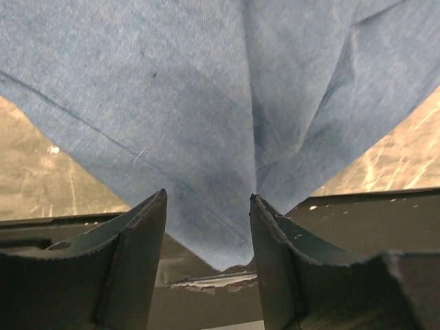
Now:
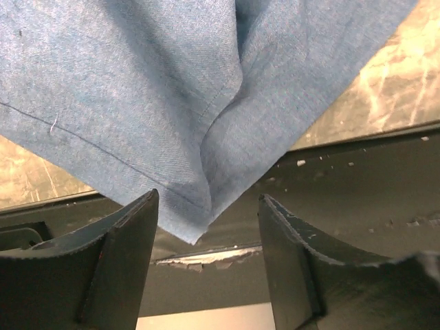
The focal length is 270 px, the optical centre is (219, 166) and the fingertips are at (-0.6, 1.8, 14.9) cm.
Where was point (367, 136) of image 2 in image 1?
[360, 193]
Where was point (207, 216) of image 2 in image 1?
[245, 248]
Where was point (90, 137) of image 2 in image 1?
[169, 172]
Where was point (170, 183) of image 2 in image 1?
[228, 219]
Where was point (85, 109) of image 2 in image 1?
[177, 147]
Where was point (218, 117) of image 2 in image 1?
[264, 166]
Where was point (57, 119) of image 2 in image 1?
[144, 151]
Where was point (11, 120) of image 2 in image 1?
[96, 145]
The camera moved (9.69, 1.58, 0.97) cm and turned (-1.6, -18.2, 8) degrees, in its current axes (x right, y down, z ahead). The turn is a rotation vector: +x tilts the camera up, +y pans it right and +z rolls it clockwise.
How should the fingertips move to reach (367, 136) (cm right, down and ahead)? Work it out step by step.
Same point in image 1: (360, 193)
Lens distortion: small
Corrected for the turn = (360, 193) rotated by (1.6, 18.2, -8) degrees = (499, 159)
Shift in x = 499 - 367 = 132 px
Pixels from centre = 499 - 219 = 280 px
Depth = (focal length × move right - pixels from centre × move ahead) / shift = (270 × 9.69 - 280 × 0.97) / 132 = (2616.3 - 271.6) / 132 = 2344.7 / 132 = 17.8 cm
Right of the camera = (x - centre x) × depth / focal length = (367 - 219) × 17.8 / 270 = 9.8 cm
Down from the camera = (y - centre y) × depth / focal length = (136 - 166) × 17.8 / 270 = -2.0 cm
Offset = (right, down, depth) - fingertips = (9.8, -2.0, 17.8) - (-0.6, 1.8, 14.9) = (10.4, -3.8, 2.9) cm
Between the fingers? no
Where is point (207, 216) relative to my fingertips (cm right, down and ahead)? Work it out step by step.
Same point in image 1: (245, 248)
Lens distortion: small
Corrected for the turn = (245, 248) rotated by (1.6, 18.2, -8) degrees = (349, 236)
Shift in x = 349 - 207 = 142 px
Pixels from centre = 349 - 219 = 130 px
Depth = (focal length × move right - pixels from centre × move ahead) / shift = (270 × 9.69 - 130 × 0.97) / 142 = (2616.3 - 126.1) / 142 = 2490.2 / 142 = 17.5 cm
Right of the camera = (x - centre x) × depth / focal length = (207 - 219) × 17.5 / 270 = -0.8 cm
Down from the camera = (y - centre y) × depth / focal length = (216 - 166) × 17.5 / 270 = 3.2 cm
Offset = (right, down, depth) - fingertips = (-0.8, 3.2, 17.5) - (-0.6, 1.8, 14.9) = (-0.2, 1.4, 2.6) cm
Between the fingers? no
